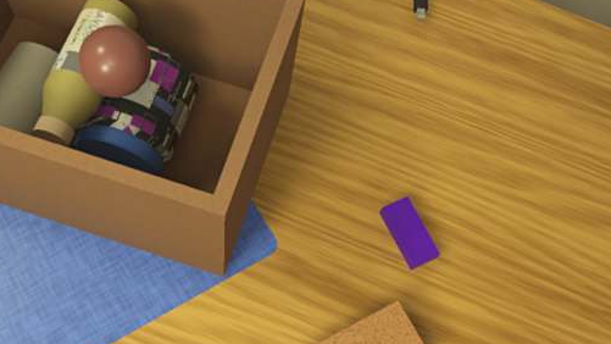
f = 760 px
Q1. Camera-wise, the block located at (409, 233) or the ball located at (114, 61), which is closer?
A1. the ball

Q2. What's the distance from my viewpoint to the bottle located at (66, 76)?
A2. 0.604 m

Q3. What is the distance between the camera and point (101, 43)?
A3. 0.571 m

